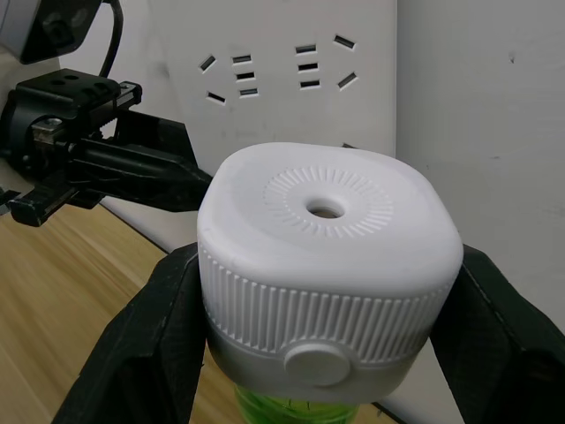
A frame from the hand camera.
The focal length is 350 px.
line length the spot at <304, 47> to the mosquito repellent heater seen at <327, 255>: 8 cm
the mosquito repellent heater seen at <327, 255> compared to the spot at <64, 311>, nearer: The mosquito repellent heater seen at <327, 255>
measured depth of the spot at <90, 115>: 14 cm
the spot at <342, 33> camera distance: 11 cm
